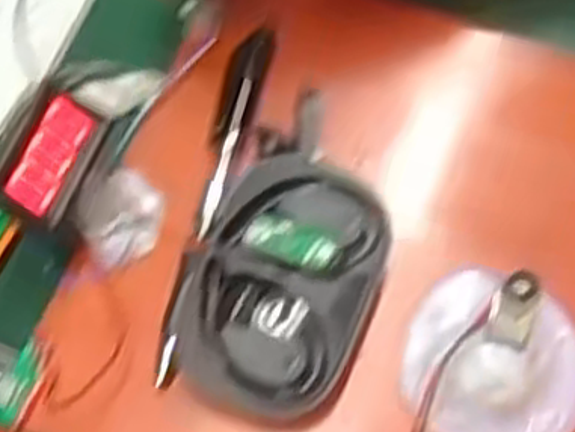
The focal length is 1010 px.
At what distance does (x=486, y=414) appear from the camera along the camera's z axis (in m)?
0.34

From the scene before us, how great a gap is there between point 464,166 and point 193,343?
0.429ft

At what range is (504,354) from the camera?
0.34 metres

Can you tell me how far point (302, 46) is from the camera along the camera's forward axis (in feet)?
1.29

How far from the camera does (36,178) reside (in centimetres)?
33.4

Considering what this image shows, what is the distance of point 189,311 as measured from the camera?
34.1 centimetres

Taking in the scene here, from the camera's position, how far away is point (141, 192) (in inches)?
14.49

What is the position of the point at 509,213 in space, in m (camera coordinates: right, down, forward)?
(0.085, -0.001, 0.398)

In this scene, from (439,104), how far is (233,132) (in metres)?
0.08

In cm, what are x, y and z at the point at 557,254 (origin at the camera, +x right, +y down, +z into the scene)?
(10.4, 1.5, 39.9)

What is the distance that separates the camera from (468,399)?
34.2 cm

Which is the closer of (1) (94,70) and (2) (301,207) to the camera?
(2) (301,207)

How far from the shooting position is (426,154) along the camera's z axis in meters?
0.40

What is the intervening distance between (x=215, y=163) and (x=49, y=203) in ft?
0.22

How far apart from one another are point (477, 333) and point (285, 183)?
8.2cm

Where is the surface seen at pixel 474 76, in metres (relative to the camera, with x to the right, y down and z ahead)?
(0.071, -0.053, 0.391)

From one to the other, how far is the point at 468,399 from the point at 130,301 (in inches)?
4.83

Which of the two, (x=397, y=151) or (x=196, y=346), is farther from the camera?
(x=397, y=151)

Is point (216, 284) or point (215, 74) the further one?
point (215, 74)

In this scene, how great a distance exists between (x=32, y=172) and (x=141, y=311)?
0.218ft

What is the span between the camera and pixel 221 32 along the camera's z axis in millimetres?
392
